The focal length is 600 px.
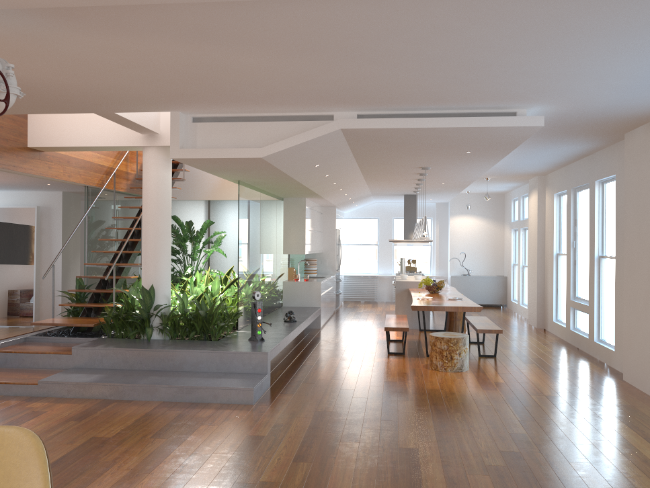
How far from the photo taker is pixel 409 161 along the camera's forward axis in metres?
7.57

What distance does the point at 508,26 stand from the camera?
3348mm

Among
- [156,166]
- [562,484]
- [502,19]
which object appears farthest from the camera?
[156,166]

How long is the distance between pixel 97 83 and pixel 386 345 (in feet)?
18.1

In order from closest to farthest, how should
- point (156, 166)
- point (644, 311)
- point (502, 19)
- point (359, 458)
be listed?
point (502, 19) < point (359, 458) < point (644, 311) < point (156, 166)

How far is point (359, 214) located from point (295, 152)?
31.5ft

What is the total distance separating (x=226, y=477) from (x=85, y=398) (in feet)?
8.17

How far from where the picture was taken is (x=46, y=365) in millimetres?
6316

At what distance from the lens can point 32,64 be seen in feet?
13.7

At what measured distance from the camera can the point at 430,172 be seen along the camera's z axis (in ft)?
28.5

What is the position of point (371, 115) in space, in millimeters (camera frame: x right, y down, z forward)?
(435, -1201, 5583)

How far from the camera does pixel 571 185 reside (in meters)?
8.92

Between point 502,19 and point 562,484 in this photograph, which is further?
point 562,484

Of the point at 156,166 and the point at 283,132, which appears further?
the point at 156,166

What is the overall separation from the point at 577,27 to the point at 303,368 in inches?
192

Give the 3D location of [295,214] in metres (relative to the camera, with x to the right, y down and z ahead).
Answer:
(-0.51, -0.51, 10.39)

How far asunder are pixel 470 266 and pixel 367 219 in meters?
2.88

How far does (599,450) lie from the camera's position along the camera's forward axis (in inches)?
168

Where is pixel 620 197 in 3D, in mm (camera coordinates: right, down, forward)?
(3473, -541, 6960)

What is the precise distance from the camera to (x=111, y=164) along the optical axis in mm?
9045

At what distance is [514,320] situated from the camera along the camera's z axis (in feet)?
38.2

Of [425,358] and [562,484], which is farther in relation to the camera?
[425,358]

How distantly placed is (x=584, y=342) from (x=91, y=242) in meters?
7.16
